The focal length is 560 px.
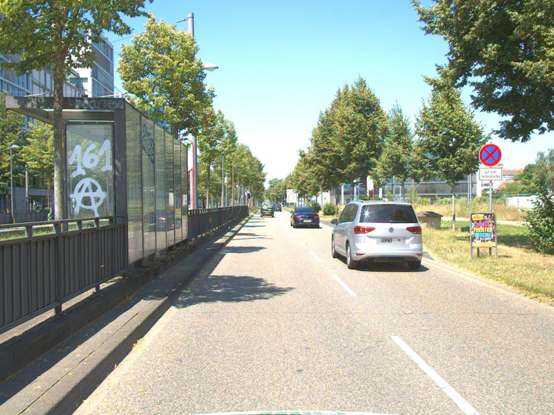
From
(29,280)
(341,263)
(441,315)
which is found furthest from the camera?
(341,263)

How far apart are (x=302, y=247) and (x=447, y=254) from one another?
549cm

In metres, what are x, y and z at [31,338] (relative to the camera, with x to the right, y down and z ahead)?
(-2.21, 1.13, 5.02)

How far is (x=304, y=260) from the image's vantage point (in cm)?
1583

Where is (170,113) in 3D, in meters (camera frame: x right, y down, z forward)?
(-3.13, -2.63, 16.39)

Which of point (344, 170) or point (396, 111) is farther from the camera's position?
point (344, 170)

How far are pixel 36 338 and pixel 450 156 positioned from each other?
25502mm

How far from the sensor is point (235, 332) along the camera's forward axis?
7.02 metres

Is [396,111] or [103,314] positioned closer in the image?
[103,314]

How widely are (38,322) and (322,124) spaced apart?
5367cm

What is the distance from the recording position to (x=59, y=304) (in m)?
5.86

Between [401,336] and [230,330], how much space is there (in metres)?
2.10

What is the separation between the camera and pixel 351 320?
303 inches

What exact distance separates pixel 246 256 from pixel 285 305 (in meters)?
8.56

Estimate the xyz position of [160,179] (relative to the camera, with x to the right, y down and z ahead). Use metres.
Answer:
(-2.51, -0.57, 12.00)

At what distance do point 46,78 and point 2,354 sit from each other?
489 cm

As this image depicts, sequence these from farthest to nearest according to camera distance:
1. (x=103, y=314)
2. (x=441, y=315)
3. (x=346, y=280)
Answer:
(x=346, y=280)
(x=441, y=315)
(x=103, y=314)

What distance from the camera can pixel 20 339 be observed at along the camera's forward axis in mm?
4944

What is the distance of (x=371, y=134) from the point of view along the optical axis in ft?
164

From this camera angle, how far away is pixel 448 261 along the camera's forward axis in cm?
1501

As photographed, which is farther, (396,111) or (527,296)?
(396,111)

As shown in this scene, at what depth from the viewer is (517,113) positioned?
20.1 meters

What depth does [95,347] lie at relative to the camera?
212 inches
